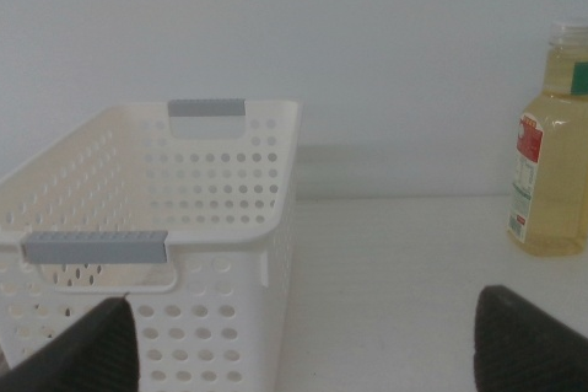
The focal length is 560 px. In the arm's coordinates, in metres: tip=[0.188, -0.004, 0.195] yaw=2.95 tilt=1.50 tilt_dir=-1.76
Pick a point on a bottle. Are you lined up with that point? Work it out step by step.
Bottle: at (562, 128)
Spot straight below the gripper: below the image
Gap right in the image ≈ 0.219 m
Gap up in the image ≈ 0.338 m
Image right, in the arm's axes = (cos(yaw), sin(yaw)) = (cos(2.95), sin(2.95)) = (-0.982, 0.190)
Image up, in the arm's axes = (-sin(yaw), cos(yaw)) = (-0.190, -0.982)
Move = gap right × image right + gap up × image up = 0.219 × (-0.982, 0.190) + 0.338 × (-0.190, -0.982) = (-0.279, -0.290) m
Target = tip + move = (0.188, -0.004) + (-0.279, -0.290) = (-0.091, -0.294) m
Distance to move = √((-0.279)² + (-0.290)²) = 0.402 m
Lined up (within 0.02 m)? 0.402 ≥ 0.02, so no
